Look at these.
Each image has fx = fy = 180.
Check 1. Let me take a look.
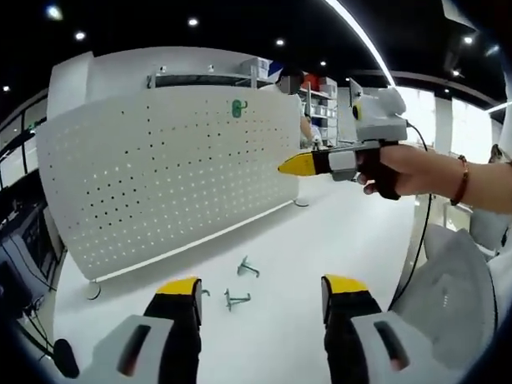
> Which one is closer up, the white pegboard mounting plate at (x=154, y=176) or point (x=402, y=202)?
the white pegboard mounting plate at (x=154, y=176)
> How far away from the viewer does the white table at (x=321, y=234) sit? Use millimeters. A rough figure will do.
approx. 435 mm
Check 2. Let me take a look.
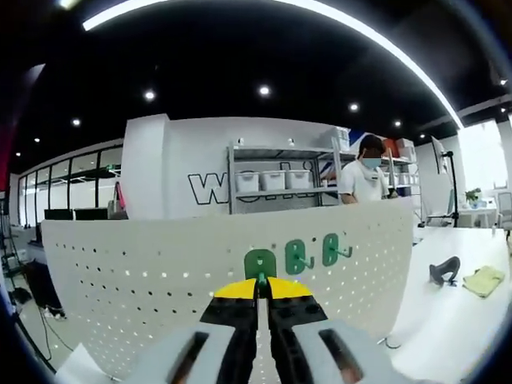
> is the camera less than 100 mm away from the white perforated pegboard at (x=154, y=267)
no
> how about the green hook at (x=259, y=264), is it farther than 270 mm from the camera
no
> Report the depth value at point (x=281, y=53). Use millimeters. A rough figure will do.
approx. 1791 mm
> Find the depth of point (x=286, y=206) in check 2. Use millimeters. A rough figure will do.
approx. 2746 mm
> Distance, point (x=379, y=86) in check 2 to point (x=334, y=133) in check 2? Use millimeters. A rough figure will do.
approx. 1367 mm
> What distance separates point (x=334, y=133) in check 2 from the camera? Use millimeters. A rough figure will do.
approx. 2537 mm
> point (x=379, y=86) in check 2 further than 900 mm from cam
yes
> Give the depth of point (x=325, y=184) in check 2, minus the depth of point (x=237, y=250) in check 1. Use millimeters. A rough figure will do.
2050 mm
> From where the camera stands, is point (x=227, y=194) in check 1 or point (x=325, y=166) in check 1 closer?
point (x=325, y=166) in check 1
